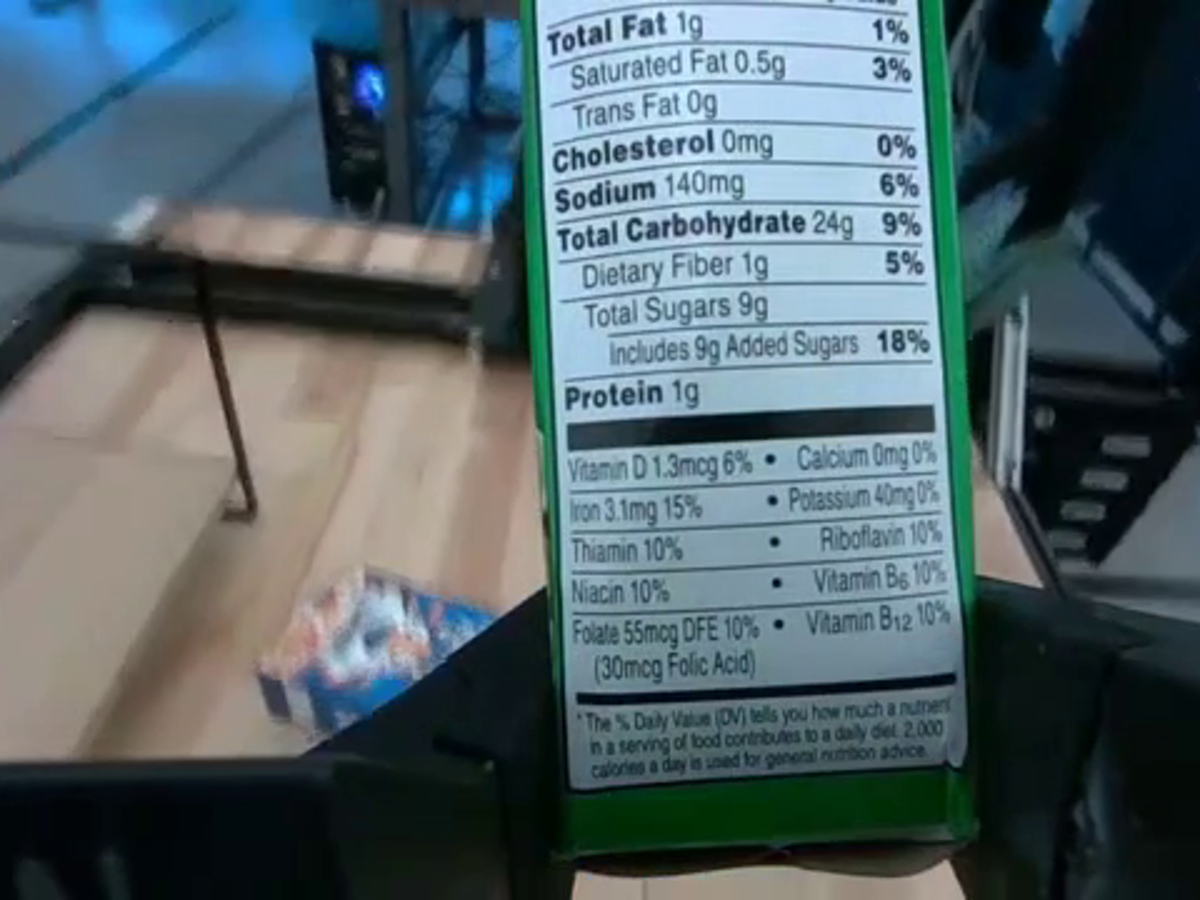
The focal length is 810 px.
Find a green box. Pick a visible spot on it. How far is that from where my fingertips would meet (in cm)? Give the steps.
Where the fingertips would meet: pixel (734, 599), depth ≈ 11.0 cm
Green box: pixel (743, 216), depth ≈ 7.2 cm
Ahead = object depth - fingertip depth = 7.2 - 11.0 = -3.8 cm
Right of the fingertips ≈ -0.3 cm
Down from the fingertips ≈ -4.0 cm
Straight-line distance = sqrt(ahead^2 + right^2 + down^2) = sqrt((-3.8)^2 + (-0.3)^2 + (-4.0)^2) = 5.5 cm
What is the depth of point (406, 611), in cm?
41.5
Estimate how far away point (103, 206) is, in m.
2.383
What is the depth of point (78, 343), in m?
0.600
